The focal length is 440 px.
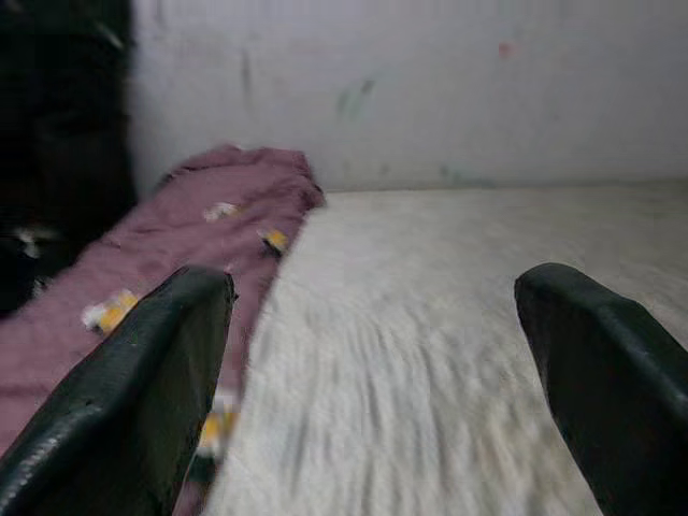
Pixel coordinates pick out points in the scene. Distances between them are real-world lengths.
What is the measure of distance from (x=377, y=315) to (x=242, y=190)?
0.616 m

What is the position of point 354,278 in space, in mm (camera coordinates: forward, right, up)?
(796, 17, -46)

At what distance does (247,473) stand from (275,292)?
1.203ft

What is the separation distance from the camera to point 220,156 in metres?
1.260

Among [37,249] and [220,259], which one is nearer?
[220,259]

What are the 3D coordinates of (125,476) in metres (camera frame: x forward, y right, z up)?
(0.058, -0.029, -0.029)

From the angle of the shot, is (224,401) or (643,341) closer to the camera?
(643,341)

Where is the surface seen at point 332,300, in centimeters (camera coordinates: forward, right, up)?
(73.0, -2.0, -7.7)

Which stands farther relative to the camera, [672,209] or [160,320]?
[672,209]

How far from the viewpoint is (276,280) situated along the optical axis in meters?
0.805

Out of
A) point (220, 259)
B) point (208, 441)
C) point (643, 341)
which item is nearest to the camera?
point (643, 341)

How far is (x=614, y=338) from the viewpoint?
0.224ft

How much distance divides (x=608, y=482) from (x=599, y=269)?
0.837 metres

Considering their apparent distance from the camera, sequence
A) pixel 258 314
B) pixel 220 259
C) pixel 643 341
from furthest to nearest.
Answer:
pixel 220 259, pixel 258 314, pixel 643 341

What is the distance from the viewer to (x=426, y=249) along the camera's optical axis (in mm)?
904

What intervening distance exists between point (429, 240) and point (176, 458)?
2.960ft

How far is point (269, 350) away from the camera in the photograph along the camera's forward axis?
23.91 inches

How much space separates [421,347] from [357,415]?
15.2 cm

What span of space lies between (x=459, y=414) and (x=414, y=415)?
50 mm

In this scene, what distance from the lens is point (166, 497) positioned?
0.224 feet

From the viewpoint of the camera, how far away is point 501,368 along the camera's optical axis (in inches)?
21.75

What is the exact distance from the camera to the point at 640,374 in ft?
0.207

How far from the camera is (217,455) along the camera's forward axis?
17.06 inches
